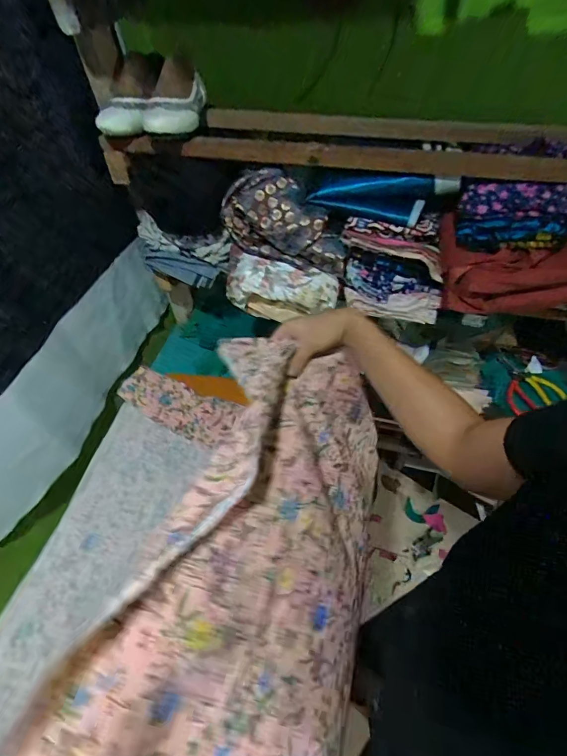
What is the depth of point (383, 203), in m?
0.636
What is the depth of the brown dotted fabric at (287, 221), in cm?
69.1
